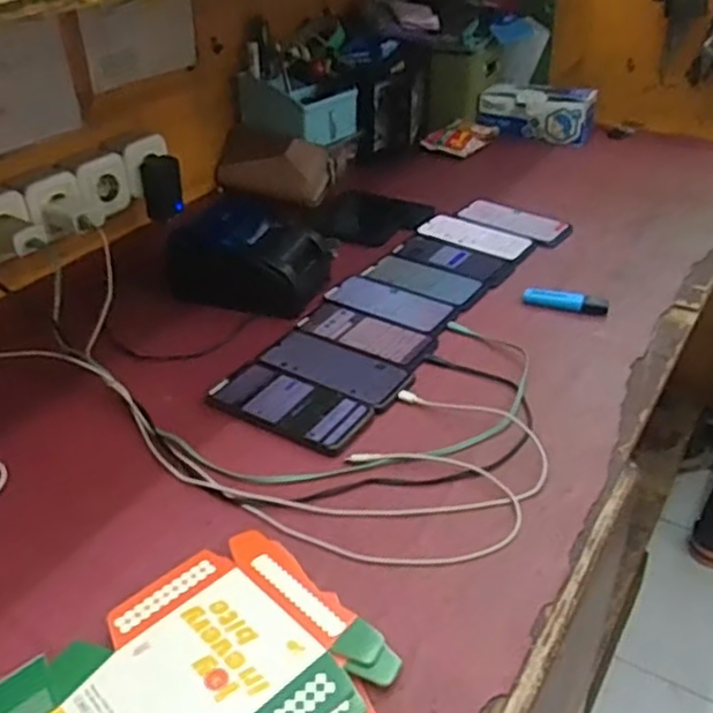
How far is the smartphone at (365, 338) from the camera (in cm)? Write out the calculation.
Opposite edges: (305, 315), (423, 355)
True span across the line of sight ≈ 14.9 cm
Span in the image = √((423 − 305)² + (355 − 315)²) = 125 px
Focal length ≈ 750 px
Depth = focal length × true span ÷ span in the image = 750 × 14.9 ÷ 125 = 89.4 cm
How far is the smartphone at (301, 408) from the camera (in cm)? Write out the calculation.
Opposite edges: (222, 380), (357, 434)
True span across the line of sight ≈ 15.4 cm
Span in the image = √((357 − 222)² + (434 − 380)²) = 145 px
Depth = focal length × true span ÷ span in the image = 750 × 15.4 ÷ 145 = 79.7 cm
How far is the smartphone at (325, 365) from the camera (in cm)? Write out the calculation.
Opposite edges: (275, 344), (397, 392)
True span across the line of sight ≈ 14.8 cm
Span in the image = √((397 − 275)² + (392 − 344)²) = 131 px
Depth = focal length × true span ÷ span in the image = 750 × 14.8 ÷ 131 = 84.7 cm
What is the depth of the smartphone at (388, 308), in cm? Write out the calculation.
Opposite edges: (331, 288), (444, 324)
True span across the line of sight ≈ 15.1 cm
Span in the image = √((444 − 331)² + (324 − 288)²) = 119 px
Depth = focal length × true span ÷ span in the image = 750 × 15.1 ÷ 119 = 95.2 cm
